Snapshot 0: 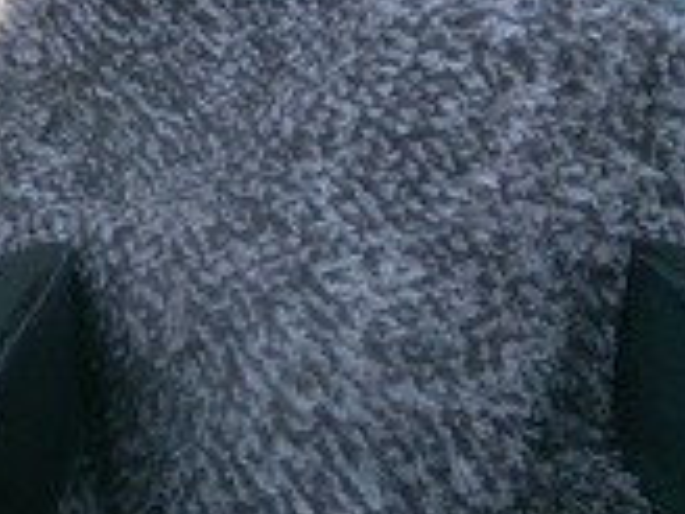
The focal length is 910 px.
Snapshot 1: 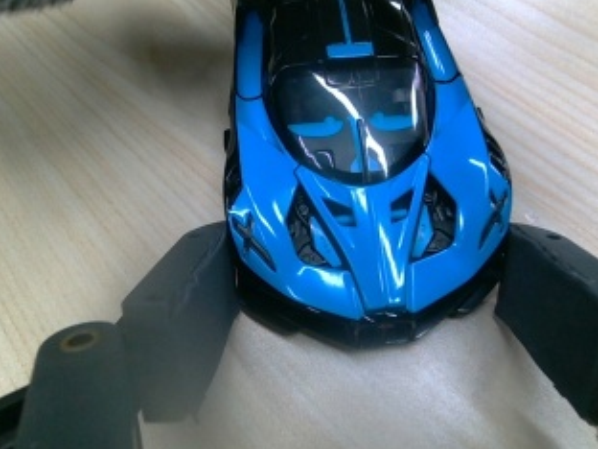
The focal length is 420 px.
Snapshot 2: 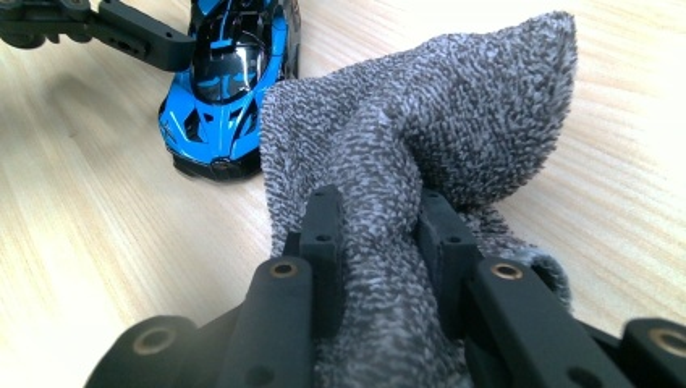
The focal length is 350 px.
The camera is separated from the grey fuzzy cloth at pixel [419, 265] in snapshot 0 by 93 mm.
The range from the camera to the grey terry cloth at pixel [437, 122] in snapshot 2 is 86 mm.
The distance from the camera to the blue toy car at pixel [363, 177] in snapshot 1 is 83 mm.
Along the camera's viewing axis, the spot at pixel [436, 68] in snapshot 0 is 99 mm out.
